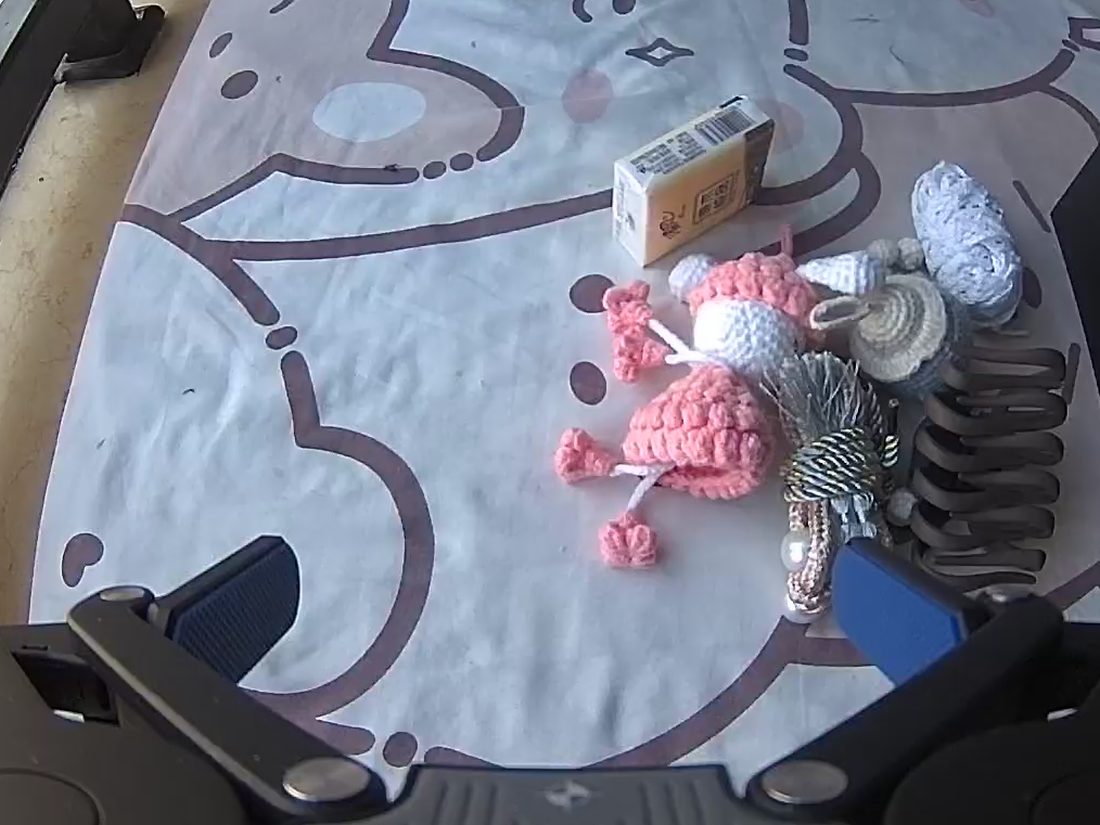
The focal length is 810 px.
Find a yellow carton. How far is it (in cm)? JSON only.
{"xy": [690, 179], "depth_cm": 32.9}
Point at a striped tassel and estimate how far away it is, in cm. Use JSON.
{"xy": [834, 434], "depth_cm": 29.0}
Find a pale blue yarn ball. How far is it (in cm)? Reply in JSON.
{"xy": [970, 239], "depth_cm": 33.0}
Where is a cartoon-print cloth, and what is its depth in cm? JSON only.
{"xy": [460, 108], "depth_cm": 41.4}
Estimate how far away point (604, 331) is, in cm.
34.9
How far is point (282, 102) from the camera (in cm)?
42.7
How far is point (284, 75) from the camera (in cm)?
43.7
